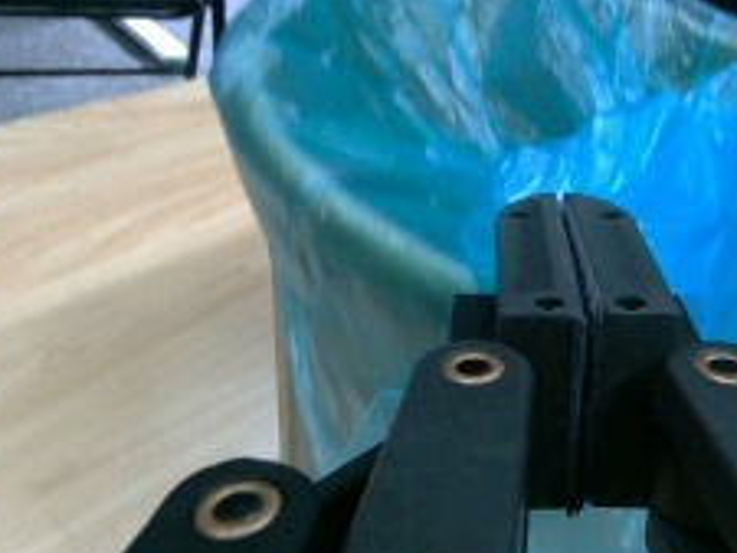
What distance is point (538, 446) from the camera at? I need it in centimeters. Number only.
8.0
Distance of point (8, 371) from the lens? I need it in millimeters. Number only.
350
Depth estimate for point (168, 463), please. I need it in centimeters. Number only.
32.5
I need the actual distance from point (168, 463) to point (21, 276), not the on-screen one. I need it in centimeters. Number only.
13.8
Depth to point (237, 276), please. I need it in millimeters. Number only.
412
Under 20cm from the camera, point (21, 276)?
no
